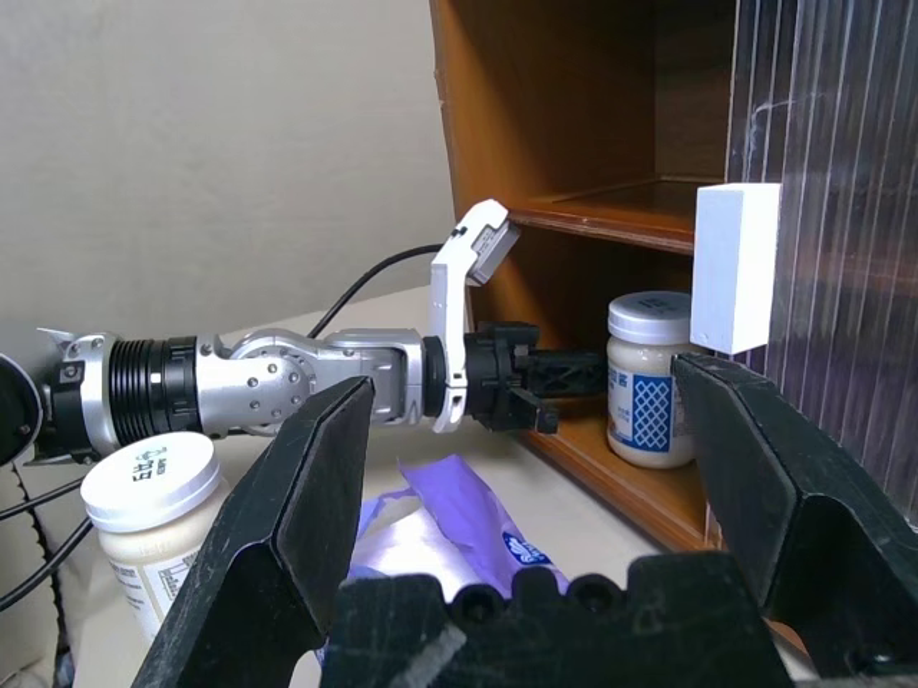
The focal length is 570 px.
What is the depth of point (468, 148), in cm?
35.8
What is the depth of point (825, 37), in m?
0.168
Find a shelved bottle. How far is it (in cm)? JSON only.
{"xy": [649, 379], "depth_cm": 29.8}
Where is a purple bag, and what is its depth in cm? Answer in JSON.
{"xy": [443, 522], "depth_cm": 22.5}
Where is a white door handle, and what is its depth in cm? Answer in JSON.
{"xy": [737, 267], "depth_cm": 18.6}
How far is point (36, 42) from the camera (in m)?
0.757
